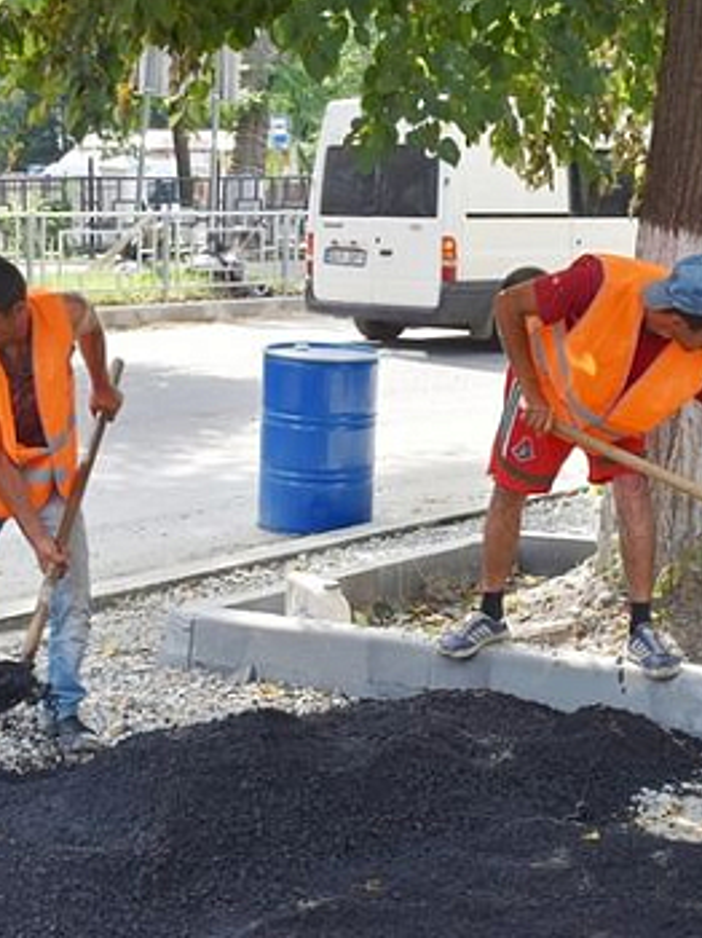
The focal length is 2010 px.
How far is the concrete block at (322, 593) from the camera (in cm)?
690.4
